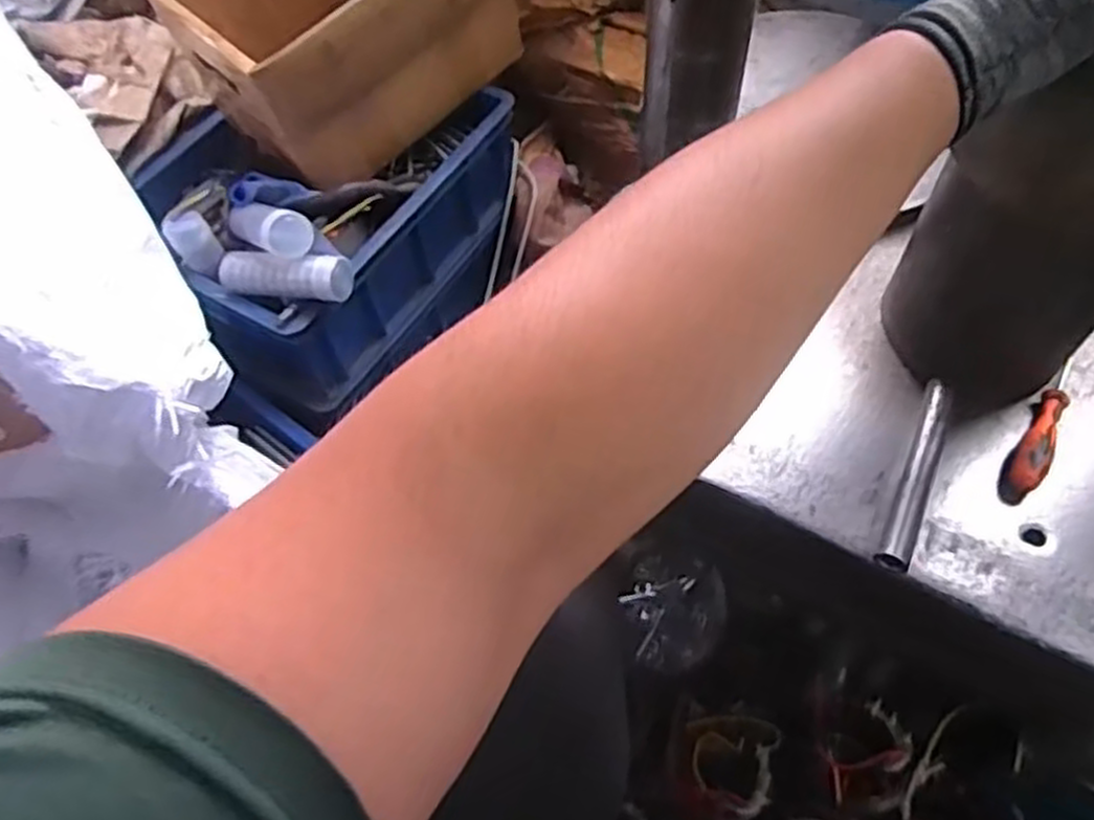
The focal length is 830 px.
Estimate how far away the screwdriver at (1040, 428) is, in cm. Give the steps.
Edge pixels: (1066, 364), (999, 497)
True size parallel to the image plane ≈ 10.1 cm
Apparent size = √((1066 - 999)² + (497 - 364)²) = 149 px
Distance = focal length × true size / apparent size = 830 × 10.1 / 149 = 56.3 cm
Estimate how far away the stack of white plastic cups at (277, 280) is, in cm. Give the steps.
Edge pixels: (217, 273), (353, 281)
True size parallel to the image plane ≈ 13.3 cm
Apparent size = √((353 - 217)² + (281 - 273)²) = 136 px
Distance = focal length × true size / apparent size = 830 × 13.3 / 136 = 81.2 cm
